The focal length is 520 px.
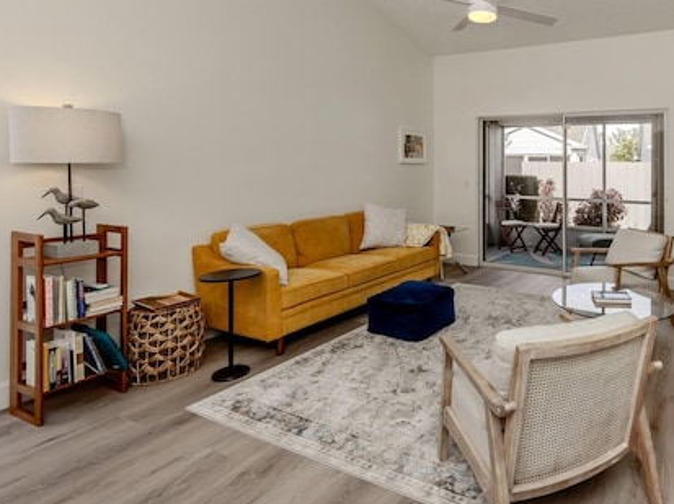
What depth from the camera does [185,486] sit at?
2408 mm

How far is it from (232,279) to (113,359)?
85cm

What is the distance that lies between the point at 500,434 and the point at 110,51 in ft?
11.6

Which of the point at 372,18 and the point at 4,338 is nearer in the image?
the point at 4,338

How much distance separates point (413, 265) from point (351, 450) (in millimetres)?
3322

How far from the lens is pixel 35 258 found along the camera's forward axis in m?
3.15

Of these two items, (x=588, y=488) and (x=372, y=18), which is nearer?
(x=588, y=488)

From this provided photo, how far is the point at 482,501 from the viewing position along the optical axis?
2078 millimetres

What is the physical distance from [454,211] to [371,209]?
2.02 meters

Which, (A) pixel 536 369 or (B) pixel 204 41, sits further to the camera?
(B) pixel 204 41

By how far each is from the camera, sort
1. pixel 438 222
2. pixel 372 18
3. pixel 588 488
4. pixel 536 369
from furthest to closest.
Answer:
1. pixel 438 222
2. pixel 372 18
3. pixel 588 488
4. pixel 536 369

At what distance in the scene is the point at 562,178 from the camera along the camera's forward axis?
21.4ft

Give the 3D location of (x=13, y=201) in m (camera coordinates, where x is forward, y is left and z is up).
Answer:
(3.37, 1.87, 0.30)

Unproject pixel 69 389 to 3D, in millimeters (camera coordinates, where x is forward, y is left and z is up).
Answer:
(3491, 1625, -850)

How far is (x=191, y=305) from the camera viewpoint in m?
3.83

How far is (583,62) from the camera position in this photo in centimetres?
608

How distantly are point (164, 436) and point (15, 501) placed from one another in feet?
2.18

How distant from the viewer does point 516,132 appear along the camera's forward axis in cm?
694

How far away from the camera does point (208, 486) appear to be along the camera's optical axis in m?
2.40

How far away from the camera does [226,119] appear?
15.1 ft

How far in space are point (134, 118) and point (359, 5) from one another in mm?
3262

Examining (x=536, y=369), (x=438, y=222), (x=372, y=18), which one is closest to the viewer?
(x=536, y=369)

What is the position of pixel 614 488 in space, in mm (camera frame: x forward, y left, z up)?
(2100, -1201, -1025)
